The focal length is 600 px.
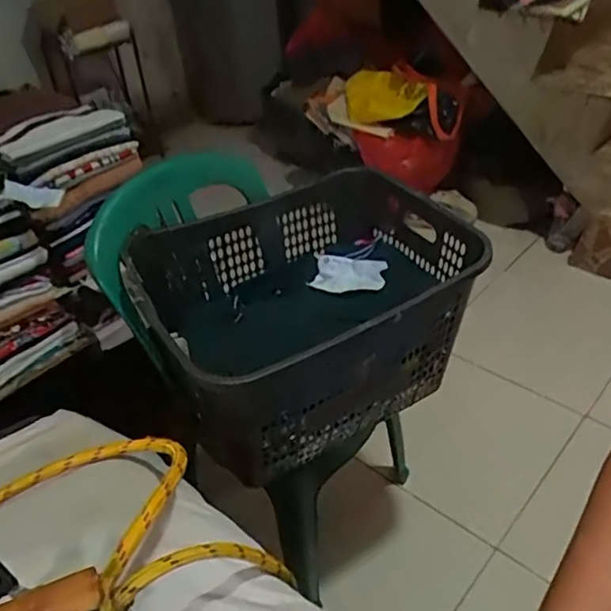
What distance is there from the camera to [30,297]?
103.2 centimetres

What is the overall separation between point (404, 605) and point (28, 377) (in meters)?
0.895

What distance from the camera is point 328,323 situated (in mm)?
1062

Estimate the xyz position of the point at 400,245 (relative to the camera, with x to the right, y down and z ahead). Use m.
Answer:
(0.188, -0.119, 1.195)

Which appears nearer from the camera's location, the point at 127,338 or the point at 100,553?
the point at 100,553

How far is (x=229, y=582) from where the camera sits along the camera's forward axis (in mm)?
571

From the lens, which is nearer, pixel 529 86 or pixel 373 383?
pixel 373 383

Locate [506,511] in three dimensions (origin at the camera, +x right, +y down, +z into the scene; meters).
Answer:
(0.480, 0.492, 1.435)

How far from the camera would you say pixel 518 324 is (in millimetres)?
2256

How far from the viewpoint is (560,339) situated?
227.7 centimetres

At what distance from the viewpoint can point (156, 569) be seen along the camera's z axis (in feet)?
1.600

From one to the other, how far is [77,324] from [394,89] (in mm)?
1715

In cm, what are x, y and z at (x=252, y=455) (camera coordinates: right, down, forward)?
(-9.0, 25.3, 101.5)

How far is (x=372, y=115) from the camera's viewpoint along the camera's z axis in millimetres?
2285

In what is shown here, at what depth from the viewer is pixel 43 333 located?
106.5 centimetres

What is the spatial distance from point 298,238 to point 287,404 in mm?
456

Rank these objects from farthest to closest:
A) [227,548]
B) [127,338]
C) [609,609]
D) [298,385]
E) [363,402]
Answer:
1. [127,338]
2. [363,402]
3. [298,385]
4. [227,548]
5. [609,609]

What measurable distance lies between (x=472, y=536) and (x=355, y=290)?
66.0cm

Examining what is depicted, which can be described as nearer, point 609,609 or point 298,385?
point 609,609

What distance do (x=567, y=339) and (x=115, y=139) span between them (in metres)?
1.798

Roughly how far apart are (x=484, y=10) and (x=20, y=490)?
202.5cm

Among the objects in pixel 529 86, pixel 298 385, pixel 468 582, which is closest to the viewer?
pixel 298 385

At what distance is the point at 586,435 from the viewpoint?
4.996 ft
